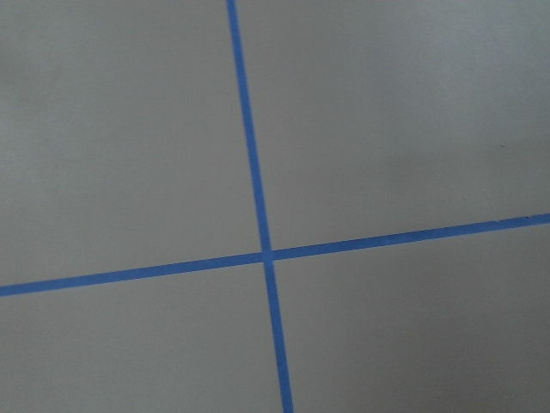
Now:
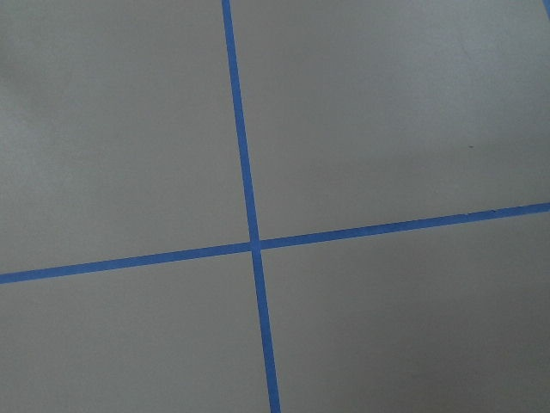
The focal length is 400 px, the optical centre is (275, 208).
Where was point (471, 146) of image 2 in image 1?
[503, 146]
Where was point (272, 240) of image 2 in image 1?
[286, 250]
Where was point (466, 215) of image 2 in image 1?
[496, 222]
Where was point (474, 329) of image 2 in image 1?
[504, 346]
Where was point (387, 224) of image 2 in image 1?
[410, 233]
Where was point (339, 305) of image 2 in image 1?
[358, 320]
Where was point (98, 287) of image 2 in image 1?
[98, 302]
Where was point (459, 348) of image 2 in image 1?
[487, 367]
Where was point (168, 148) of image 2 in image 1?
[171, 149]
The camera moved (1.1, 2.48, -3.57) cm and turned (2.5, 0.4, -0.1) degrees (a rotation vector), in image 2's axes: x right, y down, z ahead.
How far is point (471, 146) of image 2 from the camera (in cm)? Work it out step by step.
In image 1: (503, 146)
Lens distortion: small
Without the rotation = (503, 146) rotated by (-2.5, -0.4, 0.1) degrees = (498, 164)
Parallax in x = 498 - 471 = 27 px
Pixels from centre = 498 - 275 = 223 px
Depth = (focal length · move right - pixels from centre · move ahead) / parallax = (400 · 1.1 - 223 · (-3.57)) / 27 = (440 - (-796.11)) / 27 = 1236.11 / 27 = 45.8 cm
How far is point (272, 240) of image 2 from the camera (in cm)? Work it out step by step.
In image 1: (286, 250)
Lens distortion: small
Without the rotation = (286, 250) rotated by (-2.5, -0.4, 0.1) degrees = (283, 268)
Parallax in y = 268 - 240 = 28 px
Pixels from centre = 268 - 208 = 60 px
Depth = (focal length · move down - pixels from centre · move ahead) / parallax = (400 · 2.48 - 60 · (-3.57)) / 28 = (992 - (-214.2)) / 28 = 1206.2 / 28 = 43.1 cm
